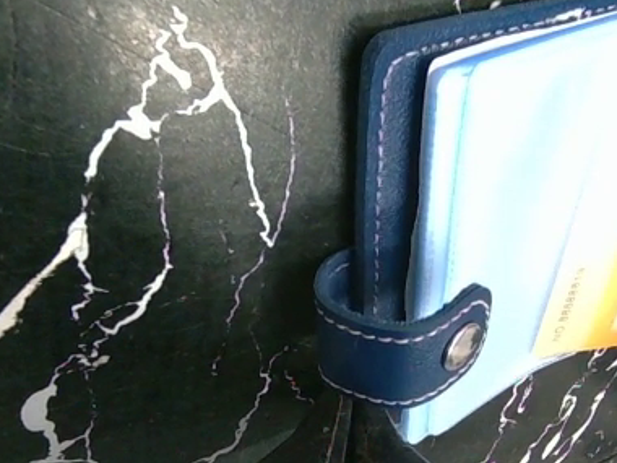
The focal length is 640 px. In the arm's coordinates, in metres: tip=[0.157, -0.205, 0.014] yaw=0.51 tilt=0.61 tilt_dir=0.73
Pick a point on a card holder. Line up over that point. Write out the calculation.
Card holder: pixel (400, 358)
Spot straight below the gripper: (346, 390)
Gap right in the image ~ -0.006 m (measured in the arm's xy plane; from this camera angle, the point appears right of the landing spot)
Gap up in the image ~ 0.037 m
Image right, in the arm's axes = (cos(yaw), sin(yaw)) = (cos(0.51), sin(0.51)) = (0.873, 0.488)
Image up, in the arm's axes = (-sin(yaw), cos(yaw)) = (-0.488, 0.873)
Move = gap right * image right + gap up * image up = -0.006 * (0.873, 0.488) + 0.037 * (-0.488, 0.873) = (-0.023, 0.029) m
Goal = tip + move = (0.157, -0.205) + (-0.023, 0.029) = (0.134, -0.176) m
Distance to move = sqrt((-0.023)**2 + 0.029**2) = 0.037 m
Lined up before moving (within 0.02 m)? 0.037 >= 0.02, so no
